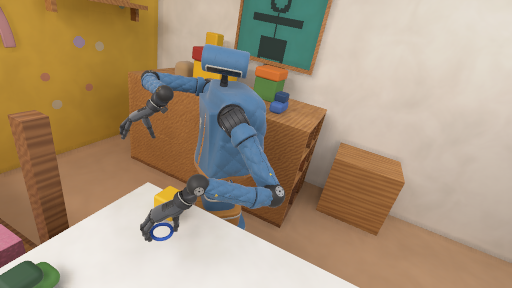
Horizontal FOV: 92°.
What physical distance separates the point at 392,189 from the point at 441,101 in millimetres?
893

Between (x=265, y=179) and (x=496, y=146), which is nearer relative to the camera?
(x=265, y=179)

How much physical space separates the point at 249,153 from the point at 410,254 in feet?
6.996

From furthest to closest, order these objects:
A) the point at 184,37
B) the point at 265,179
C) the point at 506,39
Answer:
the point at 184,37, the point at 506,39, the point at 265,179

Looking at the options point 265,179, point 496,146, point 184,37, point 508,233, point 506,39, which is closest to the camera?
point 265,179

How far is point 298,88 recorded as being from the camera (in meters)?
2.669

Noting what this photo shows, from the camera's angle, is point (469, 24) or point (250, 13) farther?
point (250, 13)

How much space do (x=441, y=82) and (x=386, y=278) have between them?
1701 millimetres

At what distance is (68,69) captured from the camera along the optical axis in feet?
7.806

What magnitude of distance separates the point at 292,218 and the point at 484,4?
2.298 meters

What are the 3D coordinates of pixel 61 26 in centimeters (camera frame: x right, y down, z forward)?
(-173.6, -104.9, 220.9)

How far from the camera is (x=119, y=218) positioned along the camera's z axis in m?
1.007

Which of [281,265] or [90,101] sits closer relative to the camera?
[281,265]

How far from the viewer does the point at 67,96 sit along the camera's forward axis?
2.454 meters

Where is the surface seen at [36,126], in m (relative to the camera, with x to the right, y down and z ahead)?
(-0.753, -0.060, 0.849)

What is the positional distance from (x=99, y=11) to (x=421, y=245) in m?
3.875

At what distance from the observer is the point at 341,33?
233.2 centimetres

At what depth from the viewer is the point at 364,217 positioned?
2.347 metres

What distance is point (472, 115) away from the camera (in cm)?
212.7

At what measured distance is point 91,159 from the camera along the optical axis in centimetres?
259.5

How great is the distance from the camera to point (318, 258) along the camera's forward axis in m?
1.991

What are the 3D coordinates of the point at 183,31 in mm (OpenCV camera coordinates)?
(-885, -1373, 3021)

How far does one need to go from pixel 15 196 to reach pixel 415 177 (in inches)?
139.84
